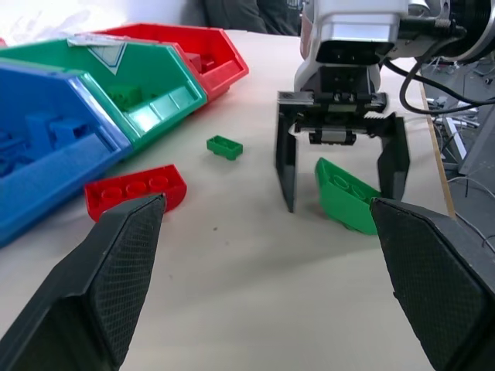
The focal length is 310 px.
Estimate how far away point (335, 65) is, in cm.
20.0
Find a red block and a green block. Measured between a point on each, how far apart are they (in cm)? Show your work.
Red block: at (105, 193), depth ≈ 19.8 cm
Green block: at (346, 197), depth ≈ 19.2 cm
Difference in the image plane ≈ 15.5 cm
Depth difference = 19.8 - 19.2 = 0.6 cm
Distance = √(difference in the image plane² + depth difference²) = √(15.5² + 0.6²) = 15.5 cm
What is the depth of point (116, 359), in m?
0.066
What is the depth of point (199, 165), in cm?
26.9
